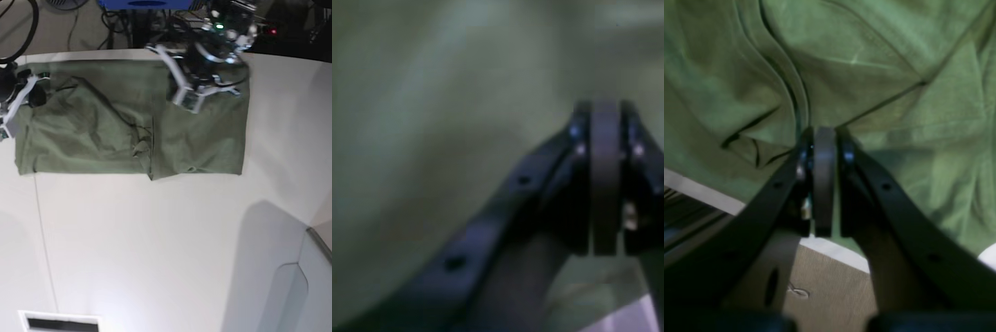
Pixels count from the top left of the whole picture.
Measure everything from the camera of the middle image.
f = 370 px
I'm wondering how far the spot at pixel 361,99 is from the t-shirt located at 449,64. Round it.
4 cm
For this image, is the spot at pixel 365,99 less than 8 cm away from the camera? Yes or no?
no
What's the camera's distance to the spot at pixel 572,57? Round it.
16 cm
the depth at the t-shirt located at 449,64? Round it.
17 cm
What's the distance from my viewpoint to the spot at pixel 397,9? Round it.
17 cm
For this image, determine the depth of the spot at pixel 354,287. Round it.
17 cm
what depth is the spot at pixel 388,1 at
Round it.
17 cm
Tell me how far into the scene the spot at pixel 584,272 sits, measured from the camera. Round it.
15 cm
